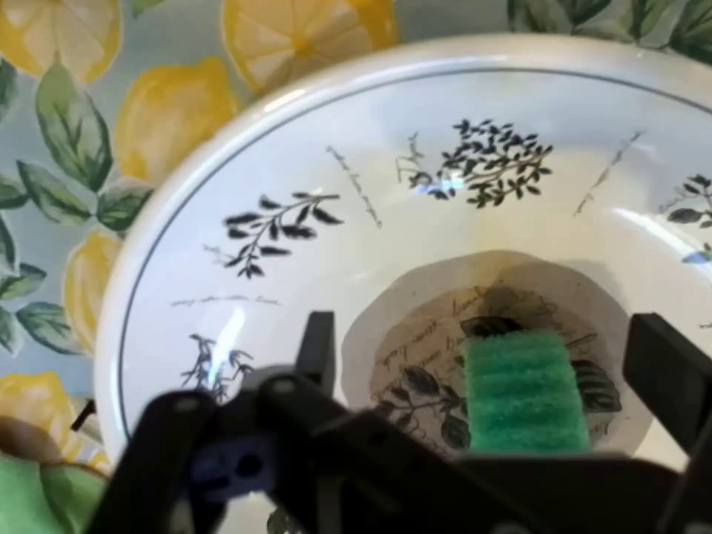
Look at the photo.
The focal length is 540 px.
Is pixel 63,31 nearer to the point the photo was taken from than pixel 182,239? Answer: No.
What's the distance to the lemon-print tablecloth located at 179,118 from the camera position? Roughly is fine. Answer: 26 cm.
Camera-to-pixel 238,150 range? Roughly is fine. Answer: 19 cm.
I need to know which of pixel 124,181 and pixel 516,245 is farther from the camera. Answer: Pixel 124,181.
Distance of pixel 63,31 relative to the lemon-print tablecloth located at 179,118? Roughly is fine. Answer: 6 cm.
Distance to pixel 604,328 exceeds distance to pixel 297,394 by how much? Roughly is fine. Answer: 13 cm.
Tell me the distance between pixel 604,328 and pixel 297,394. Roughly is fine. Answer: 18 cm.
